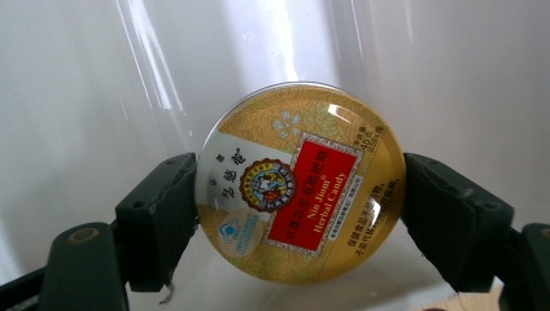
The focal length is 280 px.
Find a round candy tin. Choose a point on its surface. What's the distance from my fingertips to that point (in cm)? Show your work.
Where the fingertips would meet: at (296, 171), depth ≈ 11.2 cm
Round candy tin: at (300, 183), depth ≈ 7.8 cm
Forward = object depth − fingertip depth = 7.8 − 11.2 = -3.4 cm
Right of the fingertips ≈ -0.2 cm
Down from the fingertips ≈ 0.1 cm
Straight-line distance = √(forward² + right² + down²) = √((-3.4)² + (-0.2)² + 0.1²) = 3.4 cm
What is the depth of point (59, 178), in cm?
18.5
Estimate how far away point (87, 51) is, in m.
0.174
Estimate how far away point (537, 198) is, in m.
0.239
